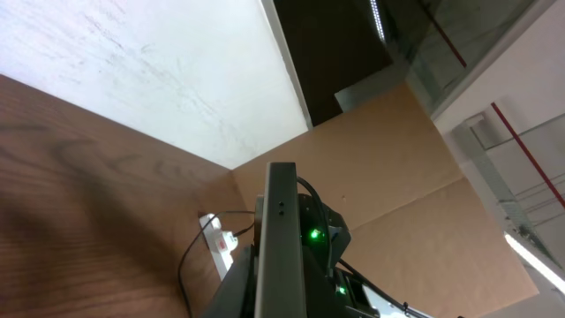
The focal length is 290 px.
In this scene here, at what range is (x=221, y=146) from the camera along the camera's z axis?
0.926 meters

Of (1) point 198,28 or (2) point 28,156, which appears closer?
(2) point 28,156

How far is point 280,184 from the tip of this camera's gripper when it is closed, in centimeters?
2.6

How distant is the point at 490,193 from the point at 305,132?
239.0 centimetres

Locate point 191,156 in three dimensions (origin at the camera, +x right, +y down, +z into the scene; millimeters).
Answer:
(-283, -9, 866)

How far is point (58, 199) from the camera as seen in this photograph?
0.374m

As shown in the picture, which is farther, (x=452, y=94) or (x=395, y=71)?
(x=452, y=94)

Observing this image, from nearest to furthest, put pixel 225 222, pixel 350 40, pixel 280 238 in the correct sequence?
1. pixel 280 238
2. pixel 350 40
3. pixel 225 222

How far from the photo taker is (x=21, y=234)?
1.023 ft

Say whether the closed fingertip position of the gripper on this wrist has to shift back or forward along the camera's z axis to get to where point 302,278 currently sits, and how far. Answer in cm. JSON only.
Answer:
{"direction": "back", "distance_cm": 2.5}

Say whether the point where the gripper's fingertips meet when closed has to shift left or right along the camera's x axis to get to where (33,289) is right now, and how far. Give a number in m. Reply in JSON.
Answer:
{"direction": "left", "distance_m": 0.263}

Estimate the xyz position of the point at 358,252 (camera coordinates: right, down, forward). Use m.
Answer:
(0.246, 0.309, 0.957)

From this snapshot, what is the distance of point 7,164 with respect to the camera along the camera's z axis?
1.091 ft

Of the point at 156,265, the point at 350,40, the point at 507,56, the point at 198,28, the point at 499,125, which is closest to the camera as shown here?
the point at 198,28

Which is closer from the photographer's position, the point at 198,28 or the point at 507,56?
the point at 198,28

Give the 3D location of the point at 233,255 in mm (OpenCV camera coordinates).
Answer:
(-146, 272, 812)

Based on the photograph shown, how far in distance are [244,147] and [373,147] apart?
1.511 ft

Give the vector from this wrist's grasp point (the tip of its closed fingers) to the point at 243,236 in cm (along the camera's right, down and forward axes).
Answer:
(-14.1, 22.7, 88.3)

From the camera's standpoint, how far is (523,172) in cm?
238.1

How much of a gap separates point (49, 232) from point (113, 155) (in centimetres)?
20.8

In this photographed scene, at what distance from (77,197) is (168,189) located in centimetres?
24.9

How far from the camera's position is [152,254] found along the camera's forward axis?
1.632 ft

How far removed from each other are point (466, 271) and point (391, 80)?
27.48 inches

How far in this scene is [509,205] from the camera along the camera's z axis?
248.1 centimetres

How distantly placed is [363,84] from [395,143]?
0.265 metres

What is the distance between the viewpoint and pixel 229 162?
3.662 ft

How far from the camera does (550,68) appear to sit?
1.796 metres
